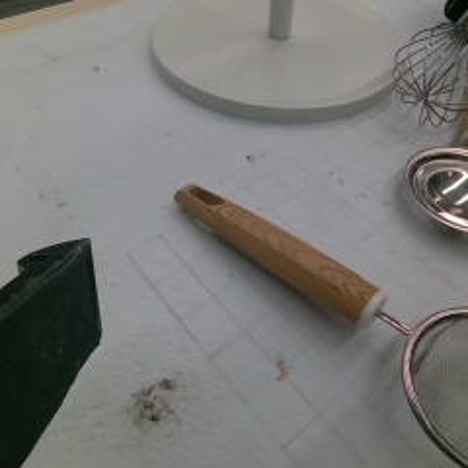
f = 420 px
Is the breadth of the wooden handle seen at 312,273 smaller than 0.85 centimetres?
no
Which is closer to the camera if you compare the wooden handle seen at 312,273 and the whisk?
The wooden handle is nearer.
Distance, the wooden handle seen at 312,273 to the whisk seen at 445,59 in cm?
About 27.8 centimetres apart.
